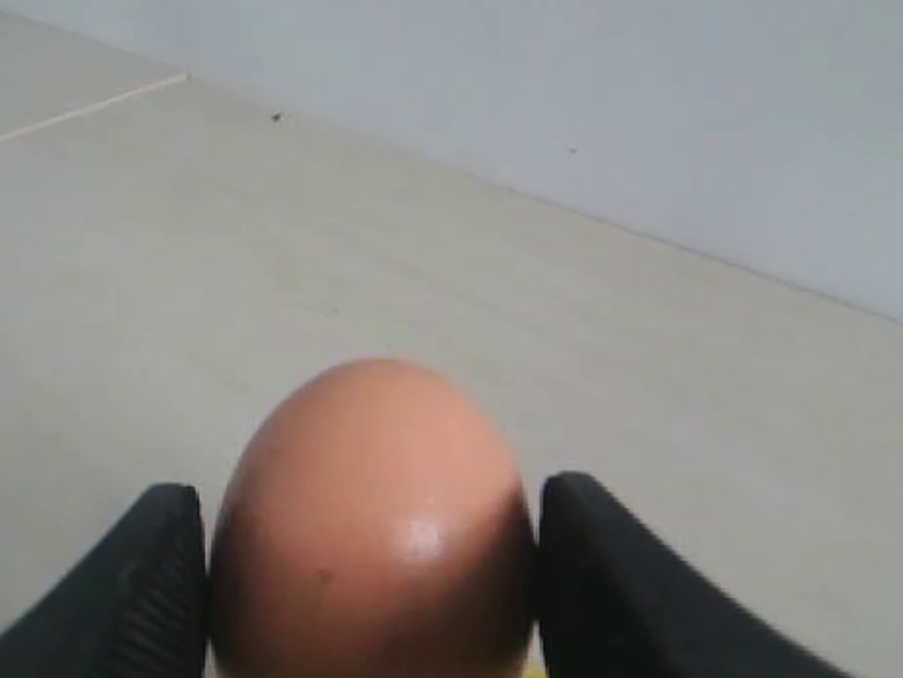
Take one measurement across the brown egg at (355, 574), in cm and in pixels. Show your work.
Real size ~ 3.7 cm
Edges: (212, 574), (530, 574)
Size in the image = 530 - 212 = 318 px
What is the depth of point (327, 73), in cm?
59.9
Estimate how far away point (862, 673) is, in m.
0.264
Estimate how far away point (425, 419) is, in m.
0.110
